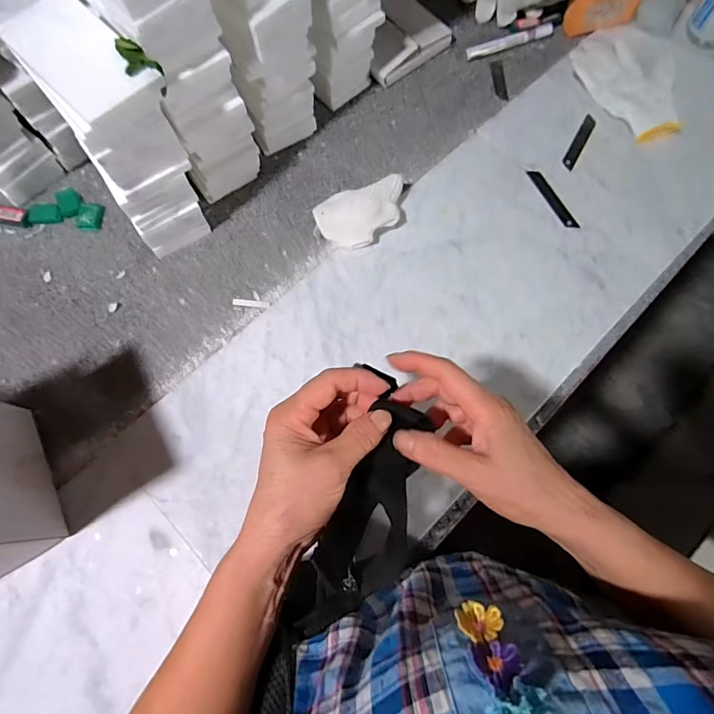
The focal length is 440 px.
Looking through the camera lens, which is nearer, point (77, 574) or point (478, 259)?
point (77, 574)

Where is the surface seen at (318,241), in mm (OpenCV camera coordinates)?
(-50, -150, 570)

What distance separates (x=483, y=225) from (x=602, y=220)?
15.9 centimetres

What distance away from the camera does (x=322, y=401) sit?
0.281 m

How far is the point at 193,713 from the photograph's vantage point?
25.0 cm

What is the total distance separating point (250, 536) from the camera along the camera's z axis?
0.258m

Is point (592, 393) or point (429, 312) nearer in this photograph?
point (429, 312)

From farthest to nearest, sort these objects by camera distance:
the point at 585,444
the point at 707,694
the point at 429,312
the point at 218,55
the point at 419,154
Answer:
the point at 585,444 → the point at 419,154 → the point at 429,312 → the point at 218,55 → the point at 707,694

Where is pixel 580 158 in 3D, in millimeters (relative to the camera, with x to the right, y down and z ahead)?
(308, -274, 604)

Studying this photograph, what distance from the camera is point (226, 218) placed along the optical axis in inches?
23.16

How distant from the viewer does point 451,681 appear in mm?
191

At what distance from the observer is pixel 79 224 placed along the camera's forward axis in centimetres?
57.1

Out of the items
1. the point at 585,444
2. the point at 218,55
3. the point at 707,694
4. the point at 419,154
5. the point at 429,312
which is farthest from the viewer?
the point at 585,444

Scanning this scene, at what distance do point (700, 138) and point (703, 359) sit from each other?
3.444 ft

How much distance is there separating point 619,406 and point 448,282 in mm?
1151

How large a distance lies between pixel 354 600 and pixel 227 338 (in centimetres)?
32.7

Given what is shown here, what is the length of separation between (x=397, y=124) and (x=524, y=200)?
21.2 centimetres

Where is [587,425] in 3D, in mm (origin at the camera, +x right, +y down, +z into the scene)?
(707, 212, 1347)

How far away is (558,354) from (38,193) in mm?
708

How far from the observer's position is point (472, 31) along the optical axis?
0.688 m

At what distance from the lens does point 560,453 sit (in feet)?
4.478

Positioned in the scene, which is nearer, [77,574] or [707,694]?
[707,694]

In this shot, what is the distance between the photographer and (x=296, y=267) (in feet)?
1.822
